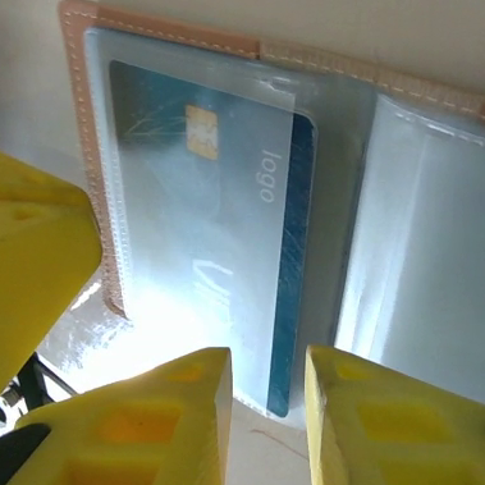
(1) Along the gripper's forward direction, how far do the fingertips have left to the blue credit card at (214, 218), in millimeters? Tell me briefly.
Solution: Estimated 32 millimetres.
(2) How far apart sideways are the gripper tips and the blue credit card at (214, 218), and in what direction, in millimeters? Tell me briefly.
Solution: Maybe 13 millimetres to the left.
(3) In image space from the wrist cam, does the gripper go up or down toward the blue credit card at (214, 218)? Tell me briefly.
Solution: Up, in its own frame.
